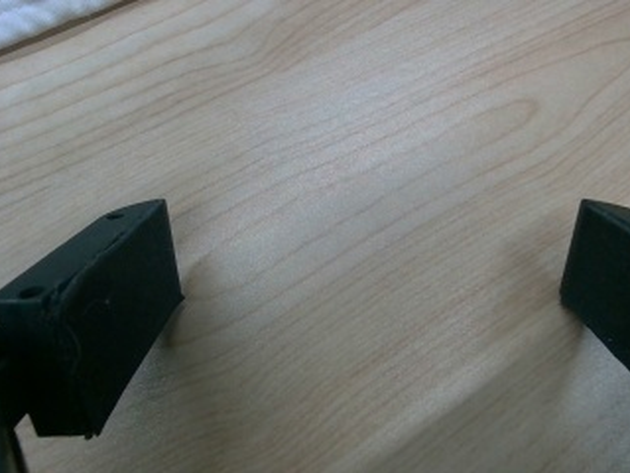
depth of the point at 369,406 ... 3.5 in.
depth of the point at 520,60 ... 4.8 in.
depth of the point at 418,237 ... 4.0 in.
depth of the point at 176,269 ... 3.8 in.
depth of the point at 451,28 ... 5.0 in.
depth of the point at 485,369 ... 3.5 in.
